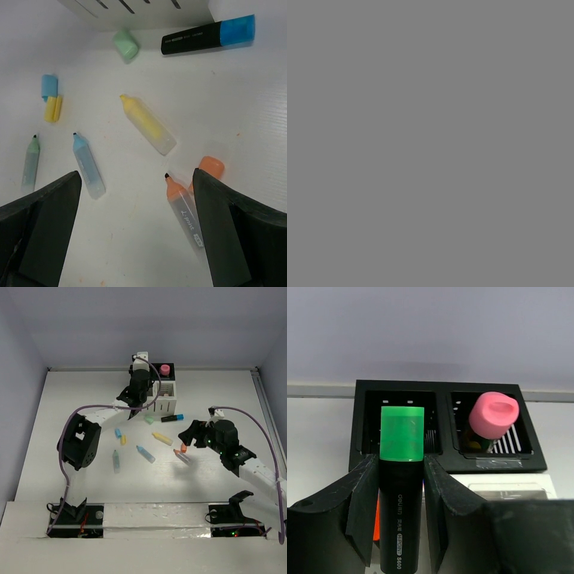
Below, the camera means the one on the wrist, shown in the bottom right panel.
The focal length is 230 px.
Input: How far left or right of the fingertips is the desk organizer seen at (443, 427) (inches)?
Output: right by 1.5 in
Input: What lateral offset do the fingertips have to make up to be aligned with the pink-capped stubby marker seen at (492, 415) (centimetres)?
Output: right by 8.5 cm
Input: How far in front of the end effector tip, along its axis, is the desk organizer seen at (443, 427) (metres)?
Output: approximately 0.070 m
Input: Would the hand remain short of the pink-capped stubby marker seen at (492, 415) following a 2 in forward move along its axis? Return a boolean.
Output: true
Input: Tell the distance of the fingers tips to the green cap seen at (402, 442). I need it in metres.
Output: approximately 0.026 m
